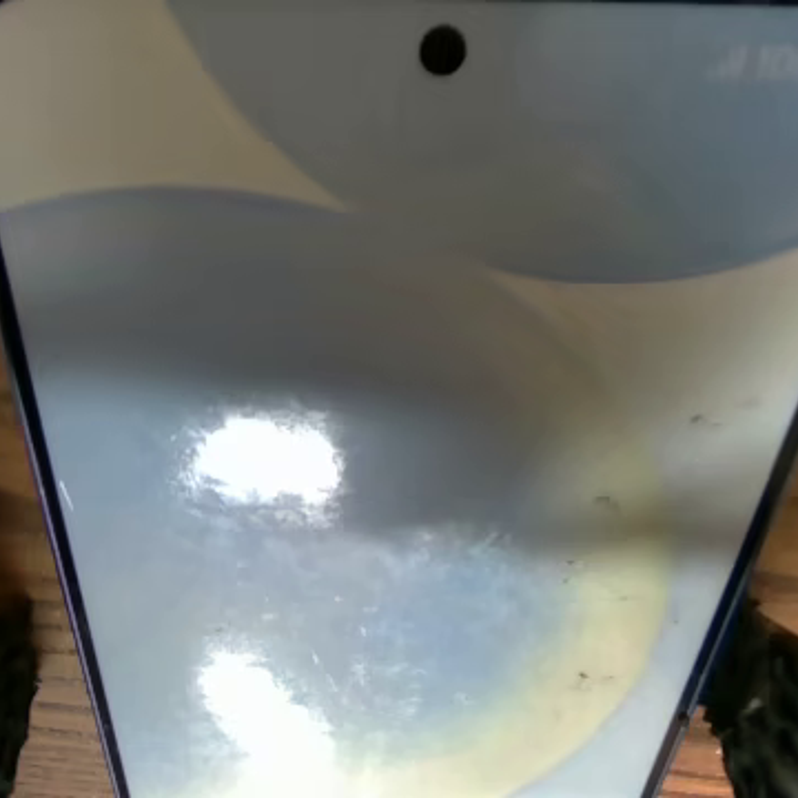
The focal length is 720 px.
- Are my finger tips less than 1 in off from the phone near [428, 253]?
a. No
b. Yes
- a
